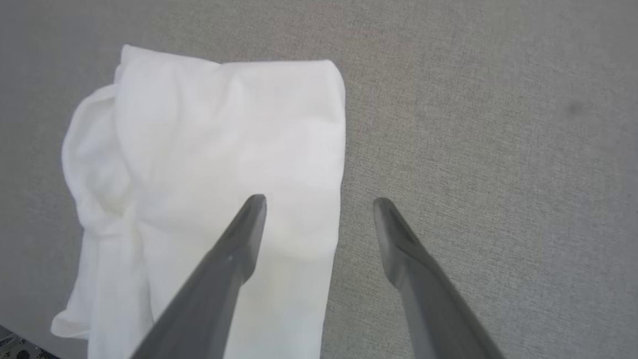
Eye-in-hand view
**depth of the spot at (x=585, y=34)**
22 cm

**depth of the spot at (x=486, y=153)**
19 cm

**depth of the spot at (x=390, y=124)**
20 cm

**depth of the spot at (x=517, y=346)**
17 cm

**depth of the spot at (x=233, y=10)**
22 cm

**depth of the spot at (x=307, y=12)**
22 cm

